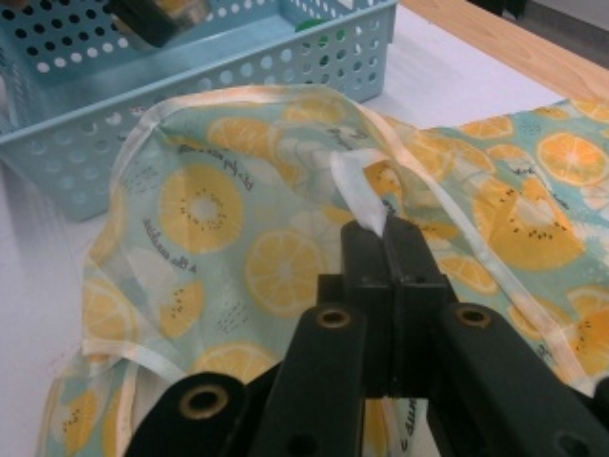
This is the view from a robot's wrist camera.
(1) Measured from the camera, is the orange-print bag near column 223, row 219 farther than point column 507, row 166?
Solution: no
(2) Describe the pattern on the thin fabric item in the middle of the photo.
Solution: Yellow and orange fruit slices
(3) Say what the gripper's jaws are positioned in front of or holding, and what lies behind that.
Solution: The gripper's jaws are at a fruit-print bag, with a blue plastic basket behind it.
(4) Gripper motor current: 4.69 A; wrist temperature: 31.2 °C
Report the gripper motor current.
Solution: The gripper motor current is 4.69 A.
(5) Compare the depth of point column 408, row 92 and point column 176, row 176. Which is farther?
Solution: point column 408, row 92
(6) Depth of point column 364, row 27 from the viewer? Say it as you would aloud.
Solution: thirty centimetres
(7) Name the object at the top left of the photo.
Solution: A blue plastic basket
